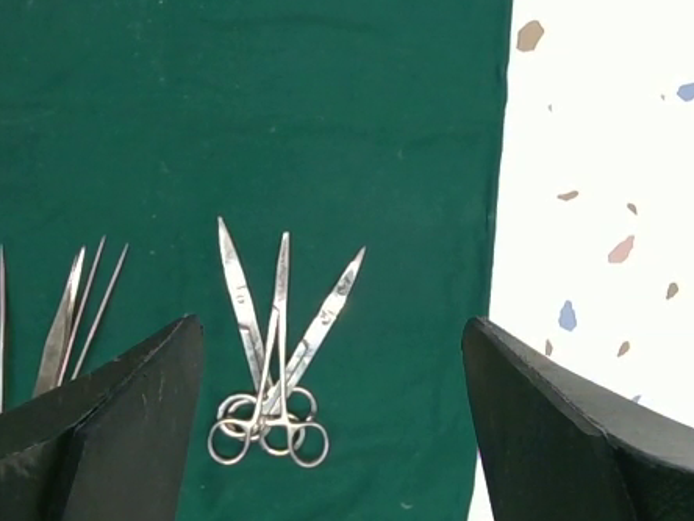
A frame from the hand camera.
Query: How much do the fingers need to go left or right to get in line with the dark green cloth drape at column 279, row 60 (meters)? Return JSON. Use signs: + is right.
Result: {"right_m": -0.030}
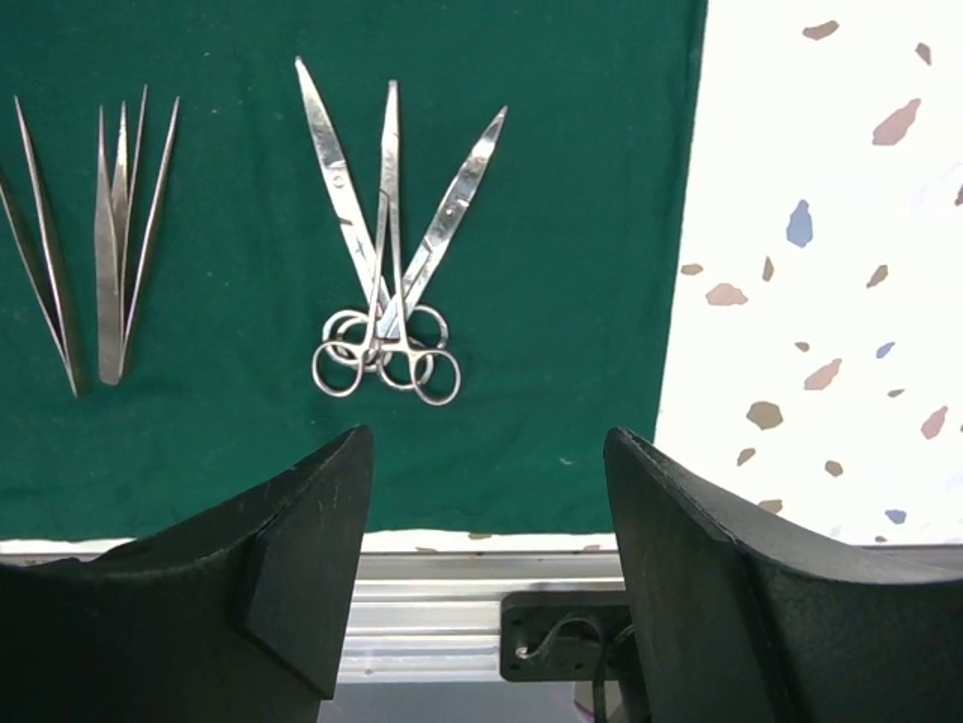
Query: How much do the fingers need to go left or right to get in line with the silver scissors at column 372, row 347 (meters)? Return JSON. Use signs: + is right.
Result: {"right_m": -0.056}
